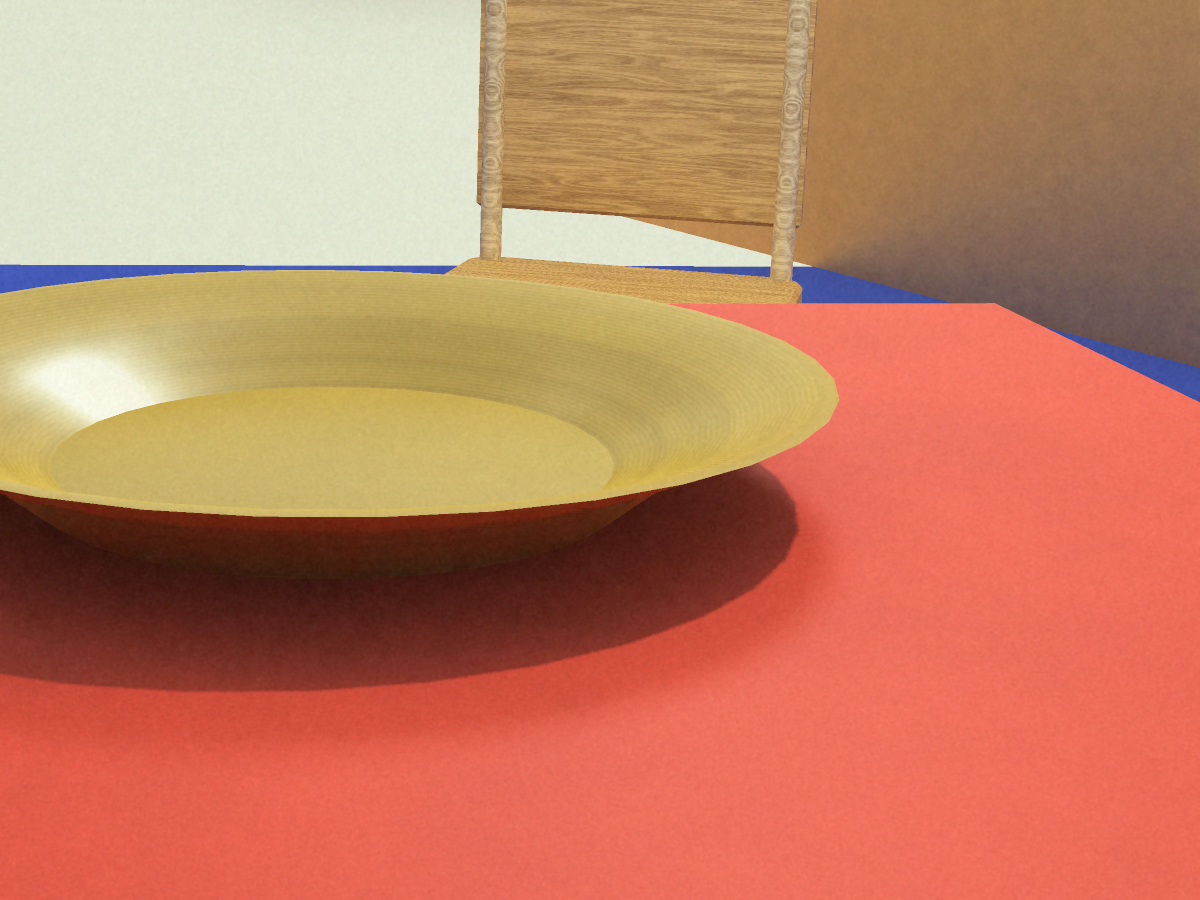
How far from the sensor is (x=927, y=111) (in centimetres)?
463.1

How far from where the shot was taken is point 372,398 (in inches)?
12.98

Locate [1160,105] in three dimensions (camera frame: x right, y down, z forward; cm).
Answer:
(124.4, -76.4, 403.1)

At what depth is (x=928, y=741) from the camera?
207 millimetres

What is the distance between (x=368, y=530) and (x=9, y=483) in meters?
0.044

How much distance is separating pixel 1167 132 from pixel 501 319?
12.950 feet

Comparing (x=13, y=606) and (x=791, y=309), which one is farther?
(x=791, y=309)

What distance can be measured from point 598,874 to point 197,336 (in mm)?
191

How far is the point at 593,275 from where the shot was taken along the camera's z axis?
228.1cm

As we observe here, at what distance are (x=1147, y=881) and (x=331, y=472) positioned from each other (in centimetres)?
14.8

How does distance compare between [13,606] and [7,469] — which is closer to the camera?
[13,606]

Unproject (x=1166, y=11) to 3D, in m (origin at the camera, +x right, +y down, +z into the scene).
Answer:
(1.244, -0.963, 3.987)

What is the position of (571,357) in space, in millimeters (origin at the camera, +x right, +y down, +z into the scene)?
(-5, -17, 337)

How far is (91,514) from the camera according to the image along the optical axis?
23.4 cm

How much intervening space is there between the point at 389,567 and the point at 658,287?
1.988 m

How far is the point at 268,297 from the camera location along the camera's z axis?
354mm

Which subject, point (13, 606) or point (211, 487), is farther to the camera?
point (211, 487)

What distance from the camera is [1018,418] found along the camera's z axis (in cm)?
35.2

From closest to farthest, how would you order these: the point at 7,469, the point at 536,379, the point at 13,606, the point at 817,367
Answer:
the point at 13,606
the point at 7,469
the point at 817,367
the point at 536,379

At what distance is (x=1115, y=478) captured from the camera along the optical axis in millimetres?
314

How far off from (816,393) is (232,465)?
0.303 feet

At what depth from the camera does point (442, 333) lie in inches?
13.74

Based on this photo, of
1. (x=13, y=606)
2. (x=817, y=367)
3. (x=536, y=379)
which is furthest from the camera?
(x=536, y=379)
